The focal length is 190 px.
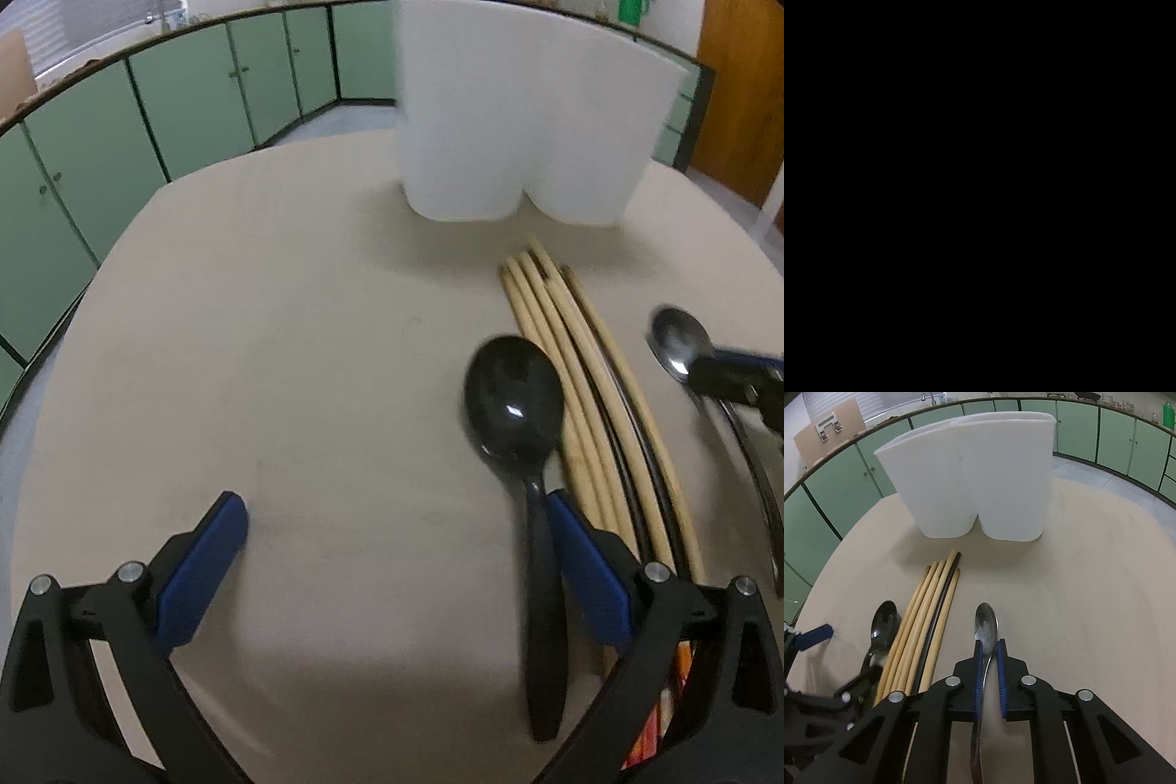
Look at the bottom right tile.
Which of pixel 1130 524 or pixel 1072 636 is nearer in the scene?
pixel 1072 636

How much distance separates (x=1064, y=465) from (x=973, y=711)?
6.779ft

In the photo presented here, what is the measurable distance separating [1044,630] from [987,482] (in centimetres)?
12.2

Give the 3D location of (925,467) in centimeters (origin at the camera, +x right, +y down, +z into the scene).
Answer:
(-4.5, -9.8, 12.2)

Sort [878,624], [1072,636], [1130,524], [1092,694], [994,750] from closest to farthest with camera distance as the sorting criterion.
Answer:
[1092,694], [994,750], [1072,636], [878,624], [1130,524]

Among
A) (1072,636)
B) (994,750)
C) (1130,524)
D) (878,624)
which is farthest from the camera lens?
(1130,524)

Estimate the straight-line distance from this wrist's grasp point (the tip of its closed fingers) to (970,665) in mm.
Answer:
38

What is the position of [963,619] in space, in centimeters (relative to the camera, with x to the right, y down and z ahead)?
(-1.3, 2.5, 14.5)

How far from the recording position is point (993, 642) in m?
0.127

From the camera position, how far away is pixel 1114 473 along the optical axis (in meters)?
1.244

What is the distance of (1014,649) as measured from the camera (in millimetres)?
124

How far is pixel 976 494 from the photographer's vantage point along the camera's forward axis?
14.6 cm

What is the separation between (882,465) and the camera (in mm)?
120

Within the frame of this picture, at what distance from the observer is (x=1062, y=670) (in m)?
0.108

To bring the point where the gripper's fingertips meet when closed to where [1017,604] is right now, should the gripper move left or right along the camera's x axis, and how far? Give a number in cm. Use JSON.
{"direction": "right", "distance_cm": 2.2}

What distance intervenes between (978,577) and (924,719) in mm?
127

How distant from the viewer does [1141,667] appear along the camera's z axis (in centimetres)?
9.1

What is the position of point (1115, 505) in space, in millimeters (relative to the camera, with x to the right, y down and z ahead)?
(192, -123, 193)

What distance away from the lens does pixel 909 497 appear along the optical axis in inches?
6.13

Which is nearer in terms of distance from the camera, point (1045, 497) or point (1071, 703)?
point (1071, 703)

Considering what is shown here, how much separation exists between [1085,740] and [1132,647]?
10.0 cm

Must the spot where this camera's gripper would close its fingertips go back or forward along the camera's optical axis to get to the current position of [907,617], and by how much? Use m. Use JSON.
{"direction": "forward", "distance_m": 0.028}

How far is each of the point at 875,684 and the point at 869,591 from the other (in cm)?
10.5

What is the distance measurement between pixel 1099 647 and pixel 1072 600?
0.044 m

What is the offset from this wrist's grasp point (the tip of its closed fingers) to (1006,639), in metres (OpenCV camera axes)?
(0.012, -0.006, 0.003)

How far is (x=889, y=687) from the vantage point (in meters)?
0.120
